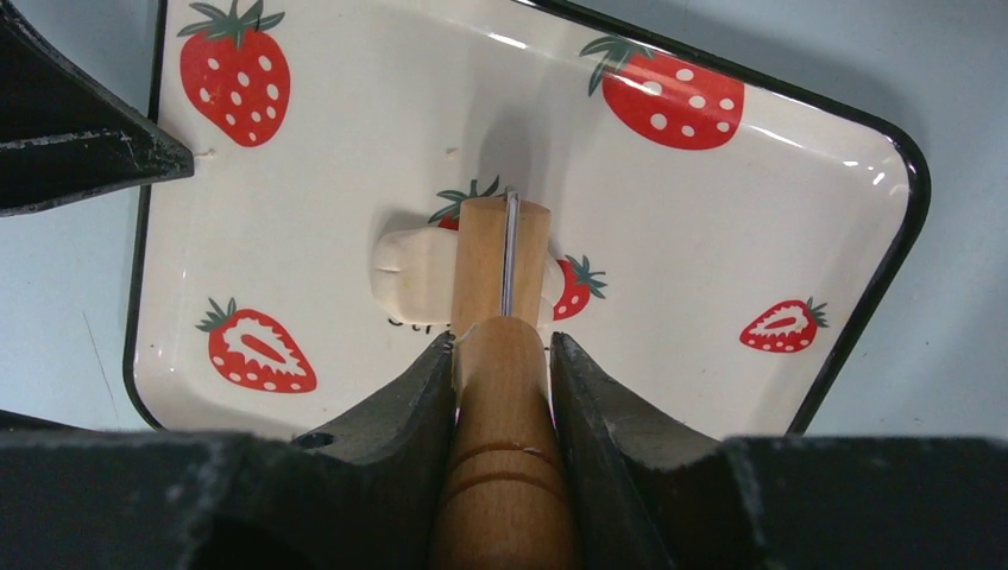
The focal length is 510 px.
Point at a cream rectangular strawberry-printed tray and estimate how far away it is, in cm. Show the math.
Location: (358, 109)
Endpoints: (142, 219), (923, 219)
Size in pixels = 923 − 142 = 781 px
Physical size ≈ 37.5 cm
Distance = focal length × physical size ÷ size in pixels = 510 × 37.5 ÷ 781 = 24.5 cm
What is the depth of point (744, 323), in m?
0.27
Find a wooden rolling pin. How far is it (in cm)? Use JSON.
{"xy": [505, 515], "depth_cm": 8.4}
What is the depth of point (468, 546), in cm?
8.1
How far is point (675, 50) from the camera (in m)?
0.22
